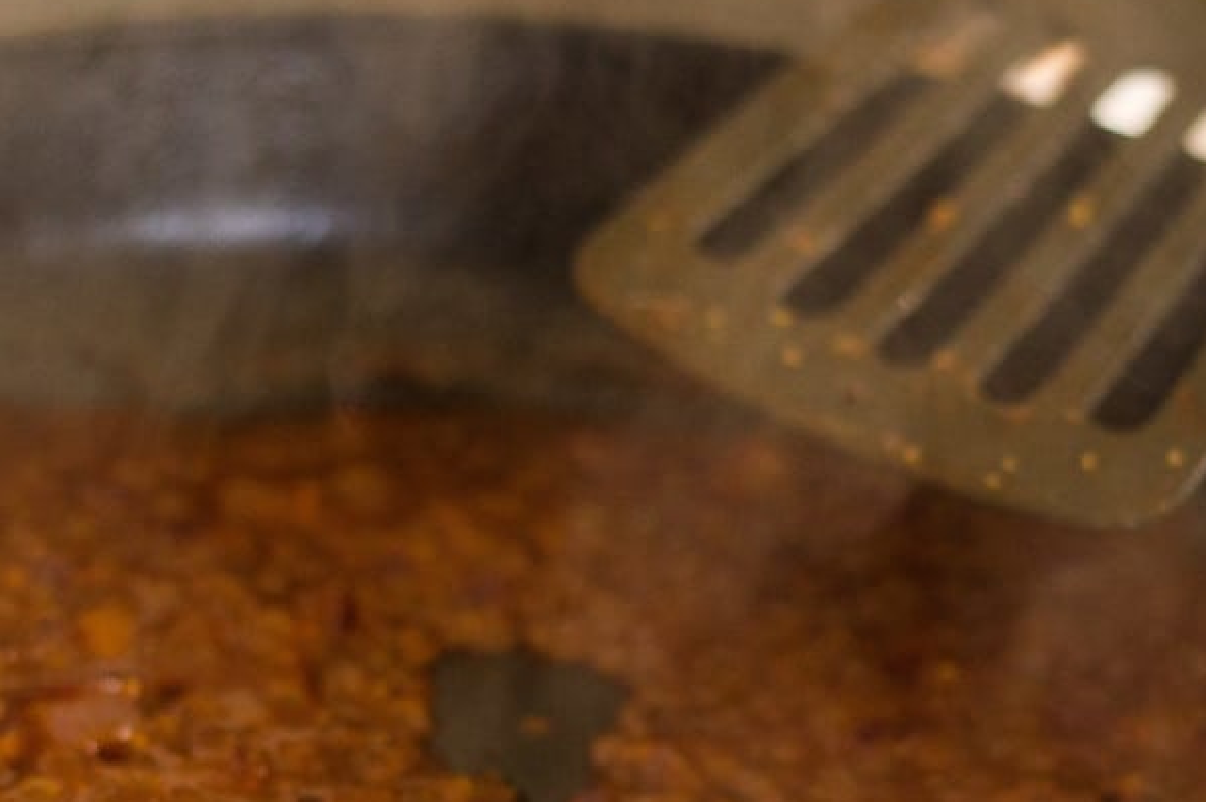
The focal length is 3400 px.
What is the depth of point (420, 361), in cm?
45.4
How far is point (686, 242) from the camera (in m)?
0.419
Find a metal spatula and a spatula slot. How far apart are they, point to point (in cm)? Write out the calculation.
Metal spatula: at (1044, 203), depth ≈ 45.1 cm
Spatula slot: at (1093, 284), depth ≈ 44.7 cm
Offset across the image ≈ 1.3 cm
Depth offset = 45.1 - 44.7 = 0.4 cm
Total distance = √(offset across the image² + depth offset²) = √(1.3² + 0.4²) = 1.4 cm
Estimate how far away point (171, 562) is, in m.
0.417
